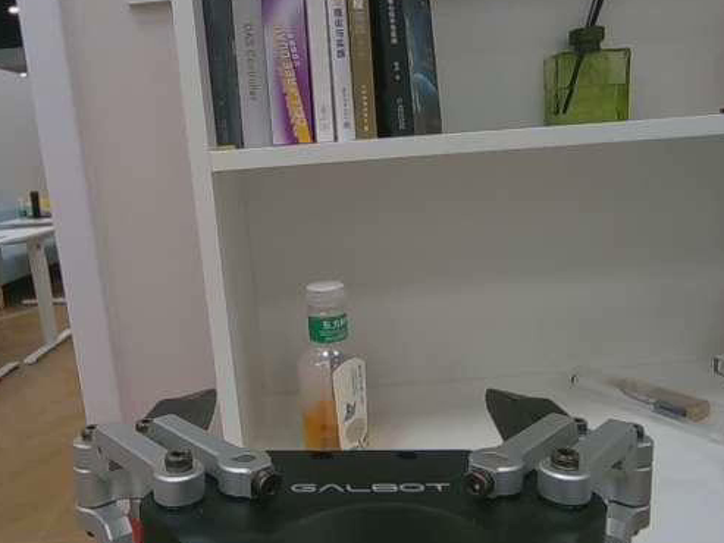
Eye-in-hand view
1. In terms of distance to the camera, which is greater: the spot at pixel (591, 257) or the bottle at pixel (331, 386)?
The spot at pixel (591, 257)
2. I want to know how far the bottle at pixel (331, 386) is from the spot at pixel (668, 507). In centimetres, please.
31.7cm
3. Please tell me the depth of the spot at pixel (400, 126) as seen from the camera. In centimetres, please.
56.8cm
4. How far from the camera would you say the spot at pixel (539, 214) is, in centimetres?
79.5cm
